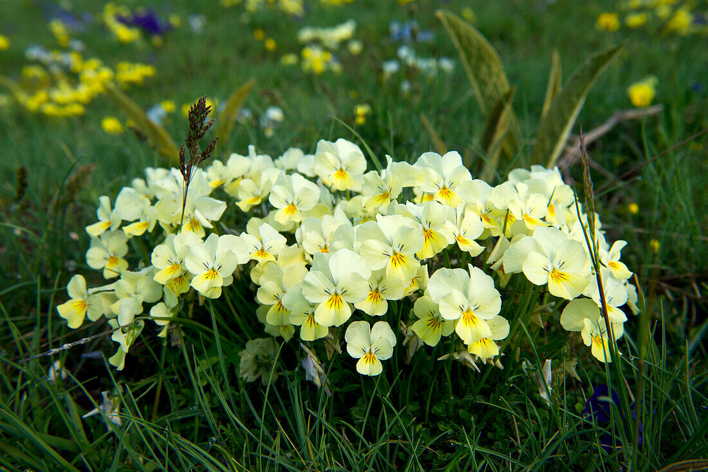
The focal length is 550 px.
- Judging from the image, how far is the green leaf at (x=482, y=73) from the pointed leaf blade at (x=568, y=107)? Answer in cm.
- 5.2 centimeters
